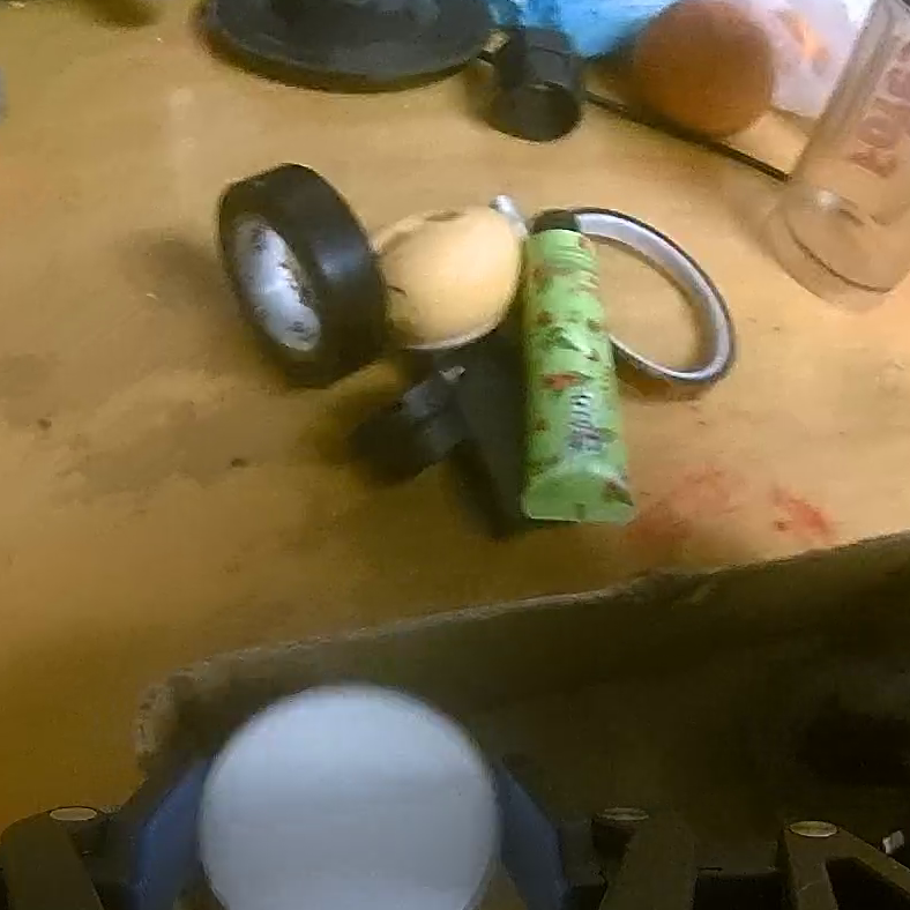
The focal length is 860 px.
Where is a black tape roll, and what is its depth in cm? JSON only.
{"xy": [298, 258], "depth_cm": 23.5}
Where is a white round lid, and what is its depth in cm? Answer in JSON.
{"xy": [349, 820], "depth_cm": 12.5}
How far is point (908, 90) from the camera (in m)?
0.244
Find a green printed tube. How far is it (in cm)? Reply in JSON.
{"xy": [574, 450], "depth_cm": 25.7}
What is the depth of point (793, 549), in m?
0.286
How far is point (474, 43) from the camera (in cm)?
37.6
